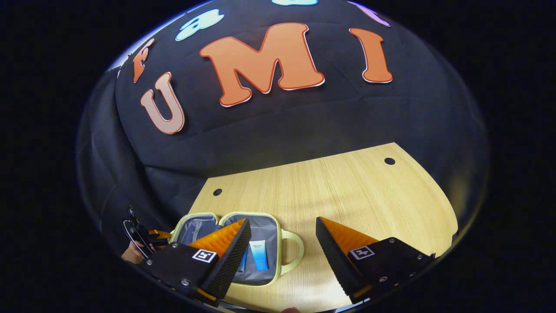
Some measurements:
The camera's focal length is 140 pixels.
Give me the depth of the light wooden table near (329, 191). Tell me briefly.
The camera sees the light wooden table near (329, 191) at a depth of 0.471 meters.
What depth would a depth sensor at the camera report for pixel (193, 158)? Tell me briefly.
The distance from the camera to pixel (193, 158) is 0.574 meters.
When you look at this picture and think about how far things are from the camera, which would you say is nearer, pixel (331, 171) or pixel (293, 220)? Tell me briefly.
Of pixel (331, 171) and pixel (293, 220), the one in front from the camera's view is pixel (293, 220).
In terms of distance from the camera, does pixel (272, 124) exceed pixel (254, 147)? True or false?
False
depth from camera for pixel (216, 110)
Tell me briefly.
From the viewpoint of this photo, pixel (216, 110) is 0.425 meters away.
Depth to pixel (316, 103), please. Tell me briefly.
From where the picture was taken, pixel (316, 103) is about 0.420 meters away.
